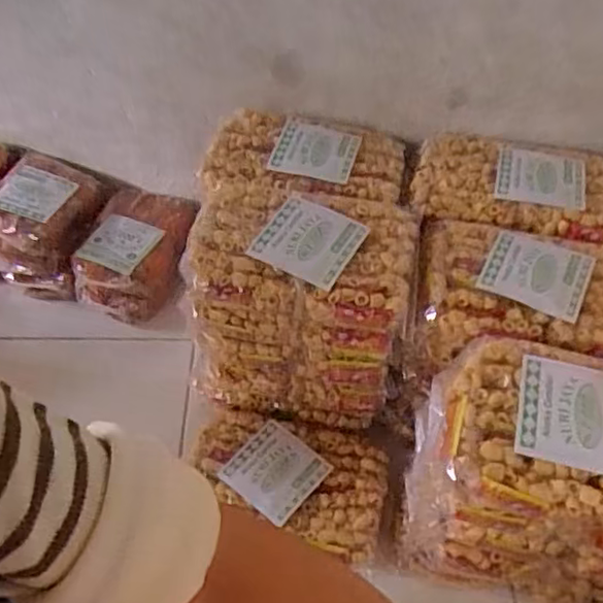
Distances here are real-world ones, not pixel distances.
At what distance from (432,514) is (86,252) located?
610mm

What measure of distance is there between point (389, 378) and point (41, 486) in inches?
21.77

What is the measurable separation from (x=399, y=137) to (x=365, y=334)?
308mm

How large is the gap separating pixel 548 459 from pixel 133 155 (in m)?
0.728

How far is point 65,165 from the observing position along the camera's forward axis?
1.037 metres

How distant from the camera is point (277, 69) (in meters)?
0.866

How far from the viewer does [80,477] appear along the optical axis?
0.856ft

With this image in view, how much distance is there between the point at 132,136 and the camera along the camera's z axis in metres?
0.968

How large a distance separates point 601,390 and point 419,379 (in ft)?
0.733

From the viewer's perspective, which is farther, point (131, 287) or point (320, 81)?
point (131, 287)

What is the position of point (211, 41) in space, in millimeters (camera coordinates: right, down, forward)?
(-119, -346, 865)

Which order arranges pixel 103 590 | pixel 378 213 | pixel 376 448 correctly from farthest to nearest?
pixel 376 448, pixel 378 213, pixel 103 590

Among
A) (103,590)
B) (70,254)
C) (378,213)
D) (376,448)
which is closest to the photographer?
(103,590)

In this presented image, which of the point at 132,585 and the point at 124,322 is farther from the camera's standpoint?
the point at 124,322

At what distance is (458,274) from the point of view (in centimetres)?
69.2

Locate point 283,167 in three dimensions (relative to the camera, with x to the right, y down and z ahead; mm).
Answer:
(-22, -168, 819)

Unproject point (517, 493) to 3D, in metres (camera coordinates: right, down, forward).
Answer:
(0.178, 0.158, 0.544)

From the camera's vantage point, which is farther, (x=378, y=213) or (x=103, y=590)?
(x=378, y=213)

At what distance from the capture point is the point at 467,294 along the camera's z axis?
676 mm

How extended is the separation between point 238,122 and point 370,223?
0.875 feet

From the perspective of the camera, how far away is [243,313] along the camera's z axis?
2.375ft

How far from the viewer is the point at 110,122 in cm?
96.1

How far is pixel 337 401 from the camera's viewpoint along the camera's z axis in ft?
2.666
